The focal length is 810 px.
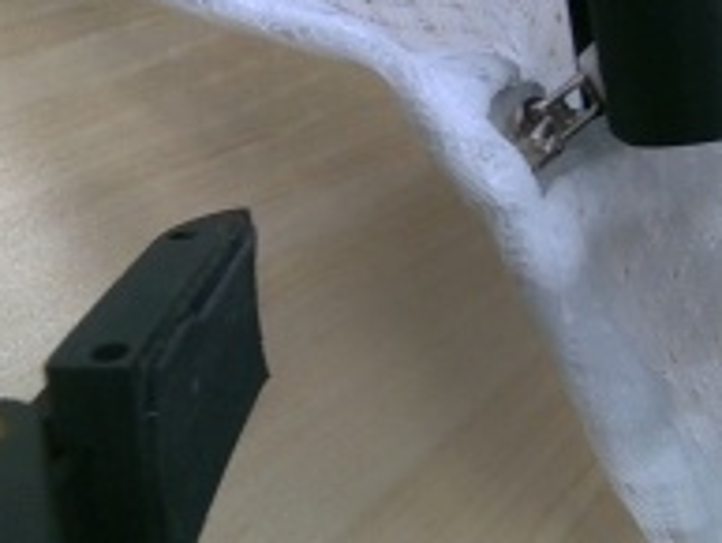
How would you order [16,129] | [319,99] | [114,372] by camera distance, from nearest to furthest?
1. [114,372]
2. [16,129]
3. [319,99]

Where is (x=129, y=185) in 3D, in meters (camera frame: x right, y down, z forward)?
(-0.034, -0.013, 0.122)

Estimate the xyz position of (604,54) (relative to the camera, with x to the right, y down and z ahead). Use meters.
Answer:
(0.025, -0.022, 0.081)

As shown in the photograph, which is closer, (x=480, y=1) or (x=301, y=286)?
(x=301, y=286)

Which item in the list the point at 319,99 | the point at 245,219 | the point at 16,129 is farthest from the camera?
the point at 319,99

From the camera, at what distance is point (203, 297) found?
79 mm

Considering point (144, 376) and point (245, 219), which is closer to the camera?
point (144, 376)

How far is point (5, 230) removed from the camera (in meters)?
0.11

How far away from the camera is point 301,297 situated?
0.13 m

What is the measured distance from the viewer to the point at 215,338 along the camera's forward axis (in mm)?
80

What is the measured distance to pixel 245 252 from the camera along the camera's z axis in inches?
3.45

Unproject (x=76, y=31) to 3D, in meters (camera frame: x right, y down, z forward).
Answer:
(-0.043, -0.036, 0.124)

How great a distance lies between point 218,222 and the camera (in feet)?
0.29

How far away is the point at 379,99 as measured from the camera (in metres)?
0.15

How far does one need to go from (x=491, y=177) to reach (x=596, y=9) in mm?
29

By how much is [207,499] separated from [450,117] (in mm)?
55

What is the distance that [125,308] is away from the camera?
74mm

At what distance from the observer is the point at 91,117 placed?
0.12 meters

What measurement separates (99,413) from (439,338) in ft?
0.27

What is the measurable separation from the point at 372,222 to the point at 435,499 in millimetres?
47

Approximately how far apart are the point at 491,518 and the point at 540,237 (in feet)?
0.18

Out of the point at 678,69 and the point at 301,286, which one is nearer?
the point at 678,69
